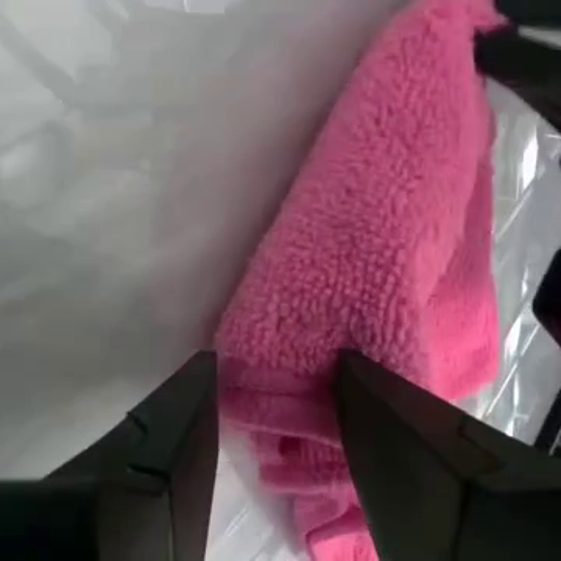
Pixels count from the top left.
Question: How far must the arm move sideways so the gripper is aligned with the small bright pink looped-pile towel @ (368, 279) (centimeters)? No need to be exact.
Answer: 2 right

